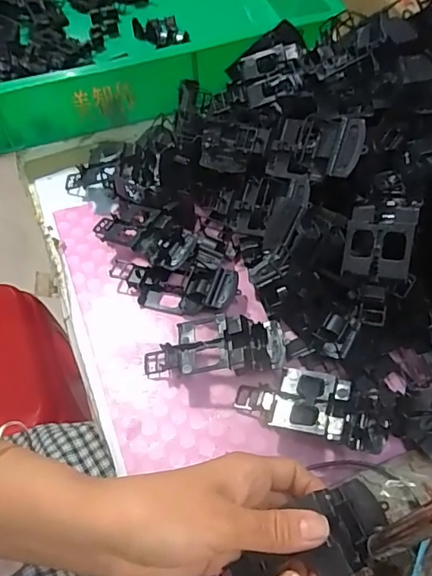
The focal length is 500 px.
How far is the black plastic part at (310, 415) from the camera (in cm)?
36.1
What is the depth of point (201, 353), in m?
0.375
